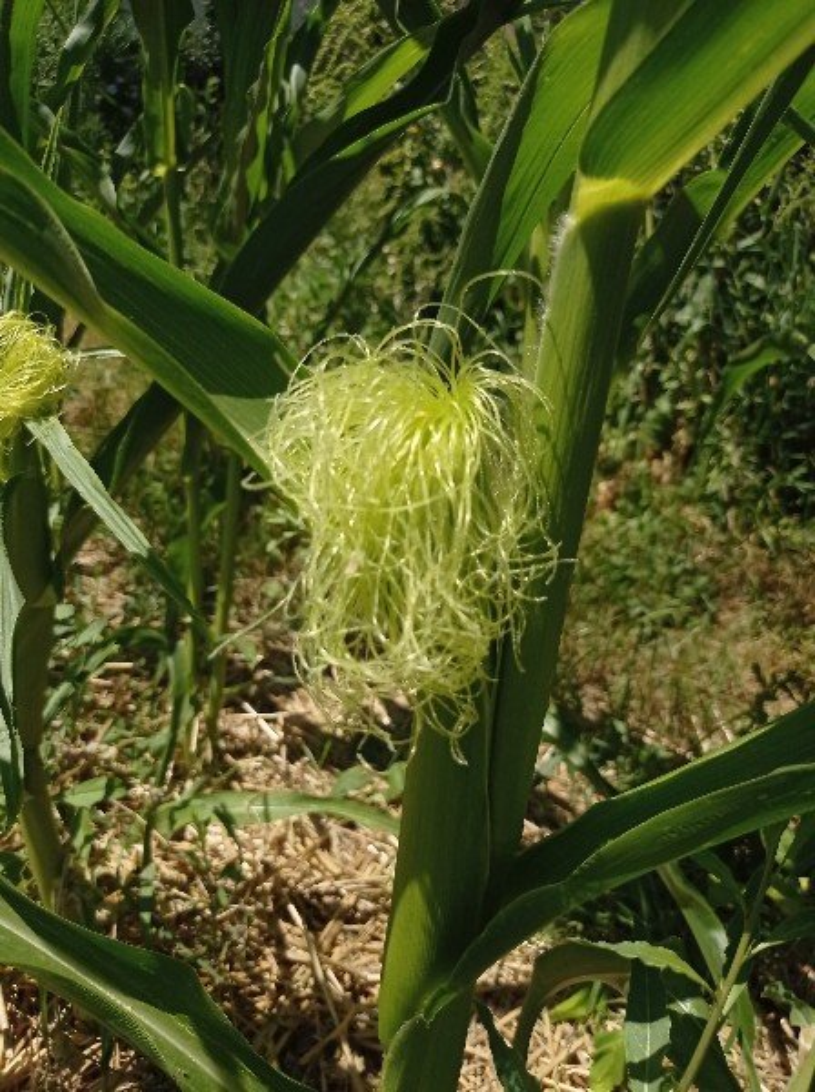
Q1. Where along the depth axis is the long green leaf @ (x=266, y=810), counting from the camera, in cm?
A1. 92.8 centimetres.

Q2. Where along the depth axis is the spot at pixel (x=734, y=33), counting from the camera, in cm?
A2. 50.6 centimetres.

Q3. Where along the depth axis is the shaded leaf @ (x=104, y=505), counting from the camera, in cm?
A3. 66.5 centimetres.

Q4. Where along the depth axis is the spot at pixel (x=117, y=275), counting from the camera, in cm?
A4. 59.3 centimetres.

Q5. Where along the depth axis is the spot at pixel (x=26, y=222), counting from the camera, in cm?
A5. 54.5 centimetres.

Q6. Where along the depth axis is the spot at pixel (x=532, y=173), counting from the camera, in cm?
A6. 61.5 centimetres.

